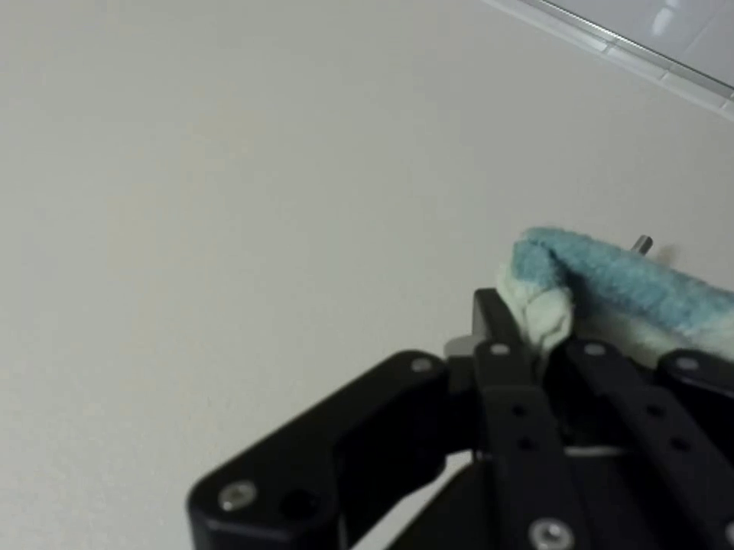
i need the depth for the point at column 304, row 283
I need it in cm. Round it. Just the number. 76
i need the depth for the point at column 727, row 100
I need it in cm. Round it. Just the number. 90
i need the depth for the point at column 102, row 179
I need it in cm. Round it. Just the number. 86
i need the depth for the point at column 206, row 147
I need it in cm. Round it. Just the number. 88
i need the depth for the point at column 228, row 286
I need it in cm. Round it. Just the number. 76
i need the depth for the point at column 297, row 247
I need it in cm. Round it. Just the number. 79
